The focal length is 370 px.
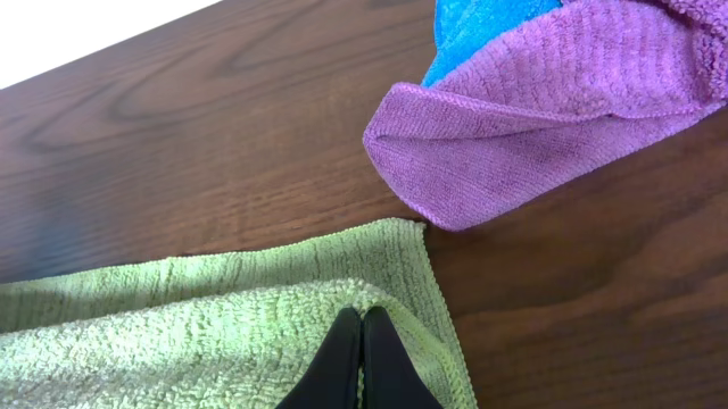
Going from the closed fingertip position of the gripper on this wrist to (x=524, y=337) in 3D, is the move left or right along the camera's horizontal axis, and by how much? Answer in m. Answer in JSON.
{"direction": "right", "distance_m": 0.066}

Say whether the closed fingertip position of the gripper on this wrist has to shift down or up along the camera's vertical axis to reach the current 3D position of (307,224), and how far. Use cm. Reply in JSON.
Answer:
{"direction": "up", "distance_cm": 2.3}

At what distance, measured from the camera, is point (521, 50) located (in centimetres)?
15.8

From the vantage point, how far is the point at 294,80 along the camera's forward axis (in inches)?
10.32

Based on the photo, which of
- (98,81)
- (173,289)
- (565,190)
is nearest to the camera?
(565,190)

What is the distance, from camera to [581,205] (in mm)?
165

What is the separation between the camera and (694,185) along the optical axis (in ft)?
0.511

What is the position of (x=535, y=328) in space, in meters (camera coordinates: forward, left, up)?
(0.147, -0.070, -0.051)

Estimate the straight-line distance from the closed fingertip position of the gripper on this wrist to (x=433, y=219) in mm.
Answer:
84

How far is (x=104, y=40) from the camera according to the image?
0.376m

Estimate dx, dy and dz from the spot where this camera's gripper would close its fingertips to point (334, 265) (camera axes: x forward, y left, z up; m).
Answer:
(0.091, 0.013, 0.003)

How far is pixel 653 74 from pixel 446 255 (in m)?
0.121

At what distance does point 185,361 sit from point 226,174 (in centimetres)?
11.3

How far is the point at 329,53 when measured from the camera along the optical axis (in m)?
0.265

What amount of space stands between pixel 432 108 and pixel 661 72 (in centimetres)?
10.4

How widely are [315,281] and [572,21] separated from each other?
0.550ft

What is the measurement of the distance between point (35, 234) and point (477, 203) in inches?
11.83

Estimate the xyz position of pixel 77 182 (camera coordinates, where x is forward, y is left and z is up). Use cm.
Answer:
(27.6, 21.3, 1.5)

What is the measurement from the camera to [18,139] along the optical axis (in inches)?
12.96

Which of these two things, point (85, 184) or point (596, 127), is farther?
point (85, 184)

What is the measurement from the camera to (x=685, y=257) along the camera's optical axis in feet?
0.473

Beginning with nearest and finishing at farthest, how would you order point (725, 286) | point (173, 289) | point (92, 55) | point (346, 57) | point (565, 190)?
point (725, 286) < point (565, 190) < point (173, 289) < point (346, 57) < point (92, 55)

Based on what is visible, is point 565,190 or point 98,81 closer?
point 565,190

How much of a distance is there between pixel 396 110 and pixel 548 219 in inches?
3.32

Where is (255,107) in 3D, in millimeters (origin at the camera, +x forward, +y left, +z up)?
(259, 74, 67)

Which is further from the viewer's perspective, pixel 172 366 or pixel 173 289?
pixel 173 289

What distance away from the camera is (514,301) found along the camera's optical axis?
154 millimetres
